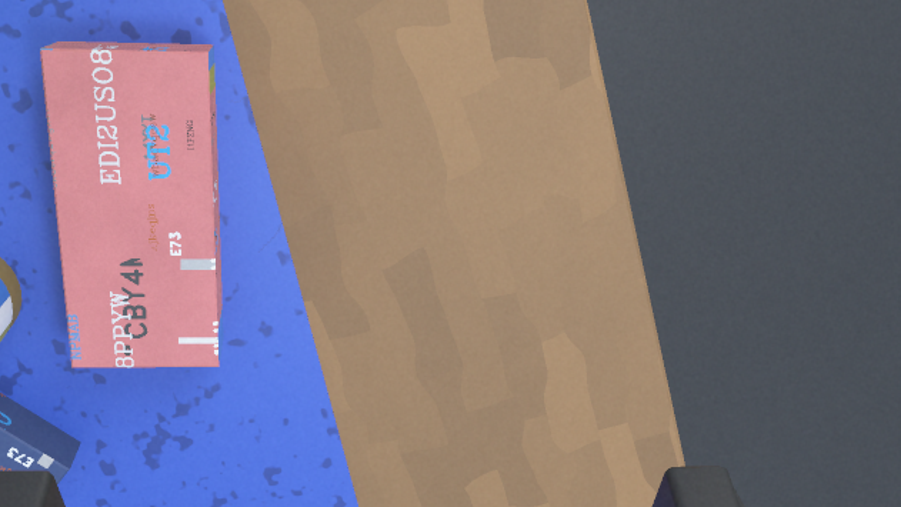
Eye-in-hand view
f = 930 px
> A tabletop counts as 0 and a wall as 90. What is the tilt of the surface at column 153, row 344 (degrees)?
0
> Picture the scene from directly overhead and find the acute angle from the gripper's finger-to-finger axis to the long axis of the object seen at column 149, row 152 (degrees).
88
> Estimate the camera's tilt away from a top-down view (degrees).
20
